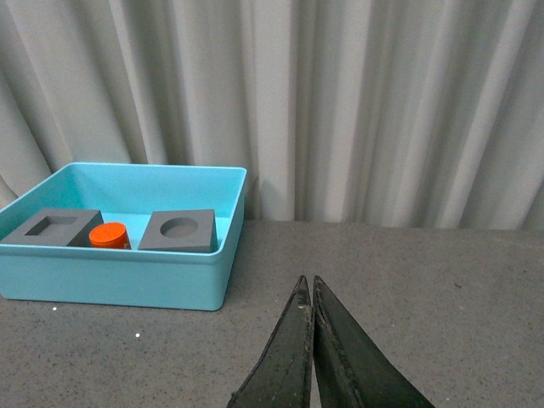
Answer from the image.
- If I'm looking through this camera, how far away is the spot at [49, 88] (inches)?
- It's 20.1 inches away.
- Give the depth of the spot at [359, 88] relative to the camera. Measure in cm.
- Maybe 50.6 centimeters.
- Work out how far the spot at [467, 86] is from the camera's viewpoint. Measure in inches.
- About 20.6 inches from the camera.
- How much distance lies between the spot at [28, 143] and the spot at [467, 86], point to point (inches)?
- It's about 28.6 inches.
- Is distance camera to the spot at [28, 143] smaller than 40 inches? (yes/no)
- yes
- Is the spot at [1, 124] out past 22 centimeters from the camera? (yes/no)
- yes
